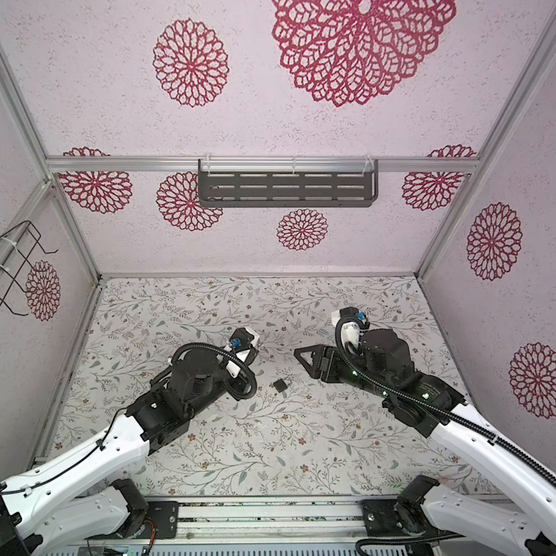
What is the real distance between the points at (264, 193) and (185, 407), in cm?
63.9
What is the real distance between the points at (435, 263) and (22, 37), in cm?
131.0
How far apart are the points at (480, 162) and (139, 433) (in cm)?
107.4
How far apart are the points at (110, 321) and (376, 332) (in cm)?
84.3
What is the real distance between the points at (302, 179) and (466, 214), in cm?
52.6
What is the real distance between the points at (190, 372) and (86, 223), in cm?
80.8
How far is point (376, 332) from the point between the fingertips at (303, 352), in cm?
19.9
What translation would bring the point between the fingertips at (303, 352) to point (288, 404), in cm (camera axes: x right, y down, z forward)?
-0.6, 16.5, 19.7
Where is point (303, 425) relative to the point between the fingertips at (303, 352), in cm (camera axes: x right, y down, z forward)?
2.6, 20.9, 15.6
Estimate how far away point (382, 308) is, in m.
1.150
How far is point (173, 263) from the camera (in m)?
1.247
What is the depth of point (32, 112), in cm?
85.9
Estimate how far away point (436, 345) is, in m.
1.058
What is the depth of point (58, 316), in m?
1.041
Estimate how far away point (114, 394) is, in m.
0.949
